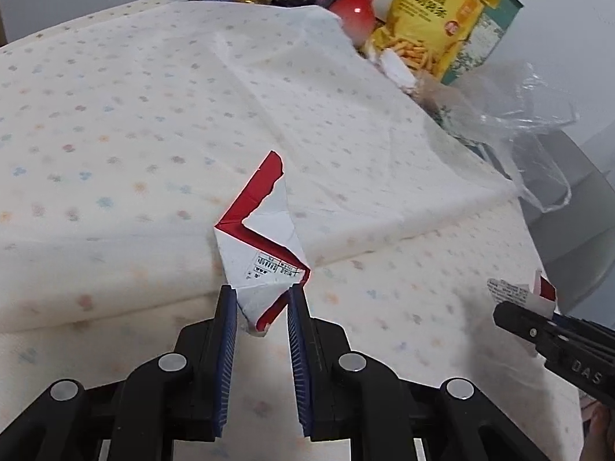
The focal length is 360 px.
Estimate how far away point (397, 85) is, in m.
0.603
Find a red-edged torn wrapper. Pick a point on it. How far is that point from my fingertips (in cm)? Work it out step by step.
Where the fingertips would meet: pixel (258, 299), depth: about 13.1 cm
Red-edged torn wrapper: pixel (264, 257), depth: about 14.5 cm
Ahead = object depth - fingertip depth = 14.5 - 13.1 = 1.4 cm
Right of the fingertips: about 0.2 cm
Down from the fingertips: about -1.4 cm
Straight-line distance = sqrt(ahead^2 + right^2 + down^2) = sqrt(1.4^2 + 0.2^2 + (-1.4)^2) = 2.0 cm
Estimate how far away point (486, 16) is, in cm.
67.4
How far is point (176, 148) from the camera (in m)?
0.238
